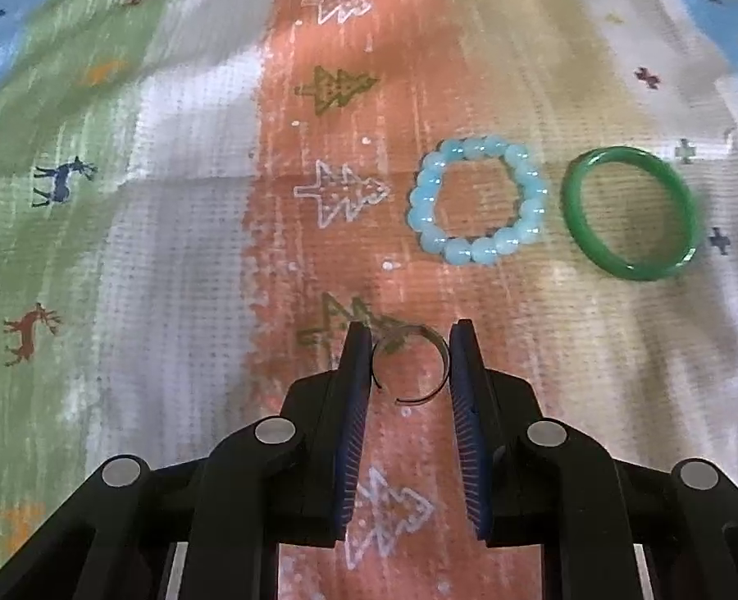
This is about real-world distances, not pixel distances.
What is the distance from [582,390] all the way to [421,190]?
111 mm

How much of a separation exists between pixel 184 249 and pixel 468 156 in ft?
0.449

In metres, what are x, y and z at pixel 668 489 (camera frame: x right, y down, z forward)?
(0.046, 0.032, 0.066)

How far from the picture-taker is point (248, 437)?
3.24 inches

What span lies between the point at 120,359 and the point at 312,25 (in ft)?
0.685

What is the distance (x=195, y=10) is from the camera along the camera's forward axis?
0.266 m

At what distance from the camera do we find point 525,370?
19.1 centimetres

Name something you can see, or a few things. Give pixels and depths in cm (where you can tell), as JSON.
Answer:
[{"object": "pale blue beaded bracelet", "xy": [477, 199]}, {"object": "striped cloth", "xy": [204, 249], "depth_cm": 20.5}, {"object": "green bangle", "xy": [633, 215]}, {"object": "thin silver ring", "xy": [411, 373]}]

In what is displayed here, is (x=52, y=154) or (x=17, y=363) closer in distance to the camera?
(x=17, y=363)

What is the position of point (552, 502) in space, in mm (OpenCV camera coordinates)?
(27, 32, 70)

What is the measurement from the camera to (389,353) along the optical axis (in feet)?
0.633

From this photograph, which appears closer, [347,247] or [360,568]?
[360,568]

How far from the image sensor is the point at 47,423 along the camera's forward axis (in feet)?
0.555

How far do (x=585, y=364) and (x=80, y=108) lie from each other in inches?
11.10

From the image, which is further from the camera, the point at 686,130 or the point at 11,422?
the point at 686,130

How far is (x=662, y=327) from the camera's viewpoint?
19.8 cm

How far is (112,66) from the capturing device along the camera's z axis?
0.245 metres

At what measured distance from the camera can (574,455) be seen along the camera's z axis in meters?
0.074
